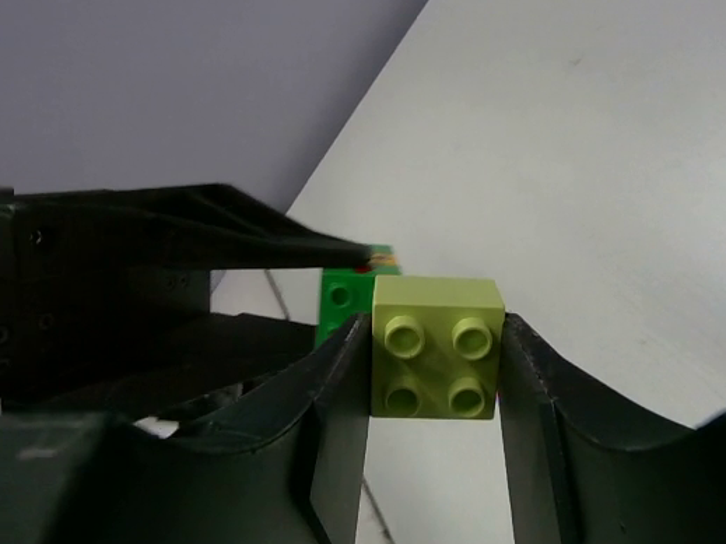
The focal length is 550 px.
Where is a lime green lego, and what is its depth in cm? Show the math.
Pixel: (437, 325)
Edge pixels: (434, 417), (440, 279)
Size in the image = √((440 − 434)² + (417 − 279)²) = 138 px
Real size ≈ 3.4 cm
Depth = focal length × real size ÷ size in the image = 550 × 3.4 ÷ 138 = 13.6 cm
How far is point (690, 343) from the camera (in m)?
0.351
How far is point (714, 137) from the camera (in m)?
0.387
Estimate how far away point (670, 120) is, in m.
0.414
